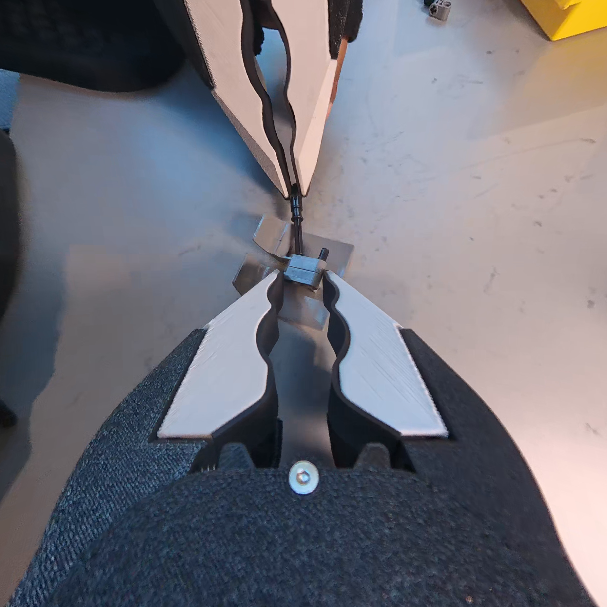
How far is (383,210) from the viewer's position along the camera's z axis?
17.4 centimetres

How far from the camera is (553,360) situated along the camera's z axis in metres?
0.15

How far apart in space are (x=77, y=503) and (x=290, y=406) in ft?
0.34

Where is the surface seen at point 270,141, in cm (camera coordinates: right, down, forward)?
(-1.8, -8.7, 14.6)

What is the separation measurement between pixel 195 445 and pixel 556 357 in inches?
7.24

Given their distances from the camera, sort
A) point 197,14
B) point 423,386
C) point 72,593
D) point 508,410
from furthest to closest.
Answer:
1. point 508,410
2. point 197,14
3. point 423,386
4. point 72,593

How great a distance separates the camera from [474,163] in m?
0.18

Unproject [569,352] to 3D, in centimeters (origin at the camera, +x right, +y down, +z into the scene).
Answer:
(14.6, 2.6, 14.8)

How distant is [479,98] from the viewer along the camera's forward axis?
192 millimetres

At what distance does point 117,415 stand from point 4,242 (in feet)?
0.64

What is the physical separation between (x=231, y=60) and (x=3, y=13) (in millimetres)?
227

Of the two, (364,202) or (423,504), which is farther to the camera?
(364,202)

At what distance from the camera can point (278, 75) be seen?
206mm

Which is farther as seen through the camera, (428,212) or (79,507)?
(428,212)

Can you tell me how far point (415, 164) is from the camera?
0.596 feet

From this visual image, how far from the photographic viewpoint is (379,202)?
17.6 centimetres

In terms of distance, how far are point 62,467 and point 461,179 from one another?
0.939 feet

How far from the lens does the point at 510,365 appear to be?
148 mm

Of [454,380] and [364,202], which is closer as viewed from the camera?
[454,380]

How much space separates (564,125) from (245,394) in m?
0.27

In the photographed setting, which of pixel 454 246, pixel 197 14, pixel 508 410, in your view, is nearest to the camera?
pixel 197 14

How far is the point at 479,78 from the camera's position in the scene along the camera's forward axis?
0.20 m

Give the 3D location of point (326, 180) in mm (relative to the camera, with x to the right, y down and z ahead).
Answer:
(16, -83, 182)
